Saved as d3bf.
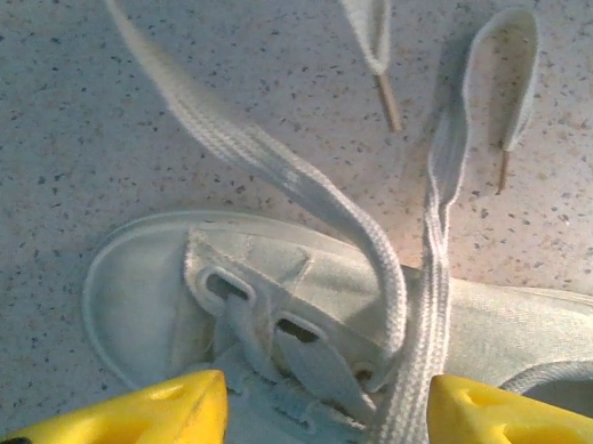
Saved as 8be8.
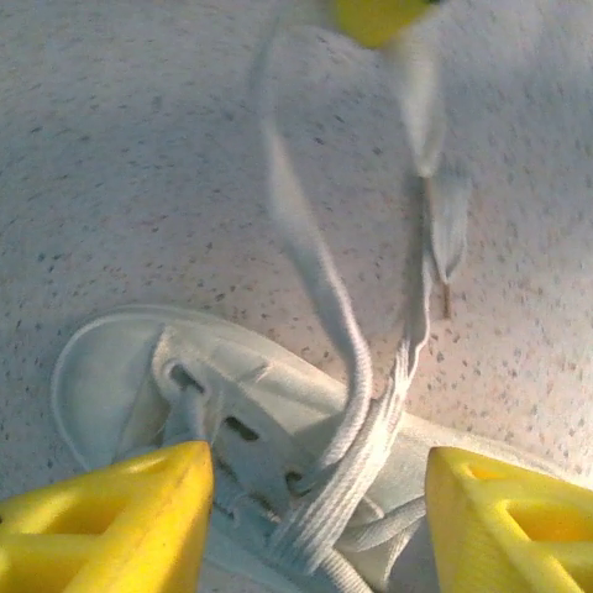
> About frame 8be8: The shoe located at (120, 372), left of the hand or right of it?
left
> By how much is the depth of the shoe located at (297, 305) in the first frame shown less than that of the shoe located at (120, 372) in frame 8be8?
4 cm
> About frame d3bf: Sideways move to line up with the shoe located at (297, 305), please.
left 1 cm
